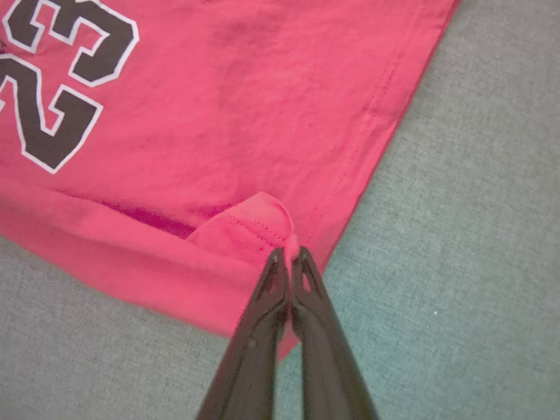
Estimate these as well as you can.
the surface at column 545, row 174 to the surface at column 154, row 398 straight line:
23.2 cm
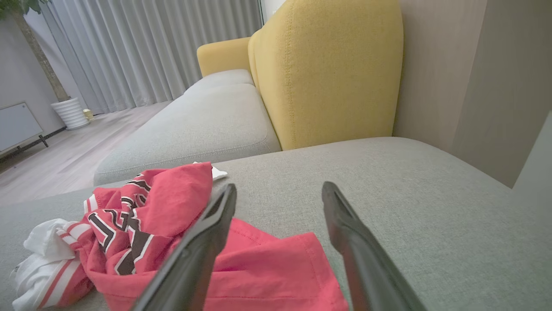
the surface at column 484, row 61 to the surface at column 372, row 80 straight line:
20.2 cm
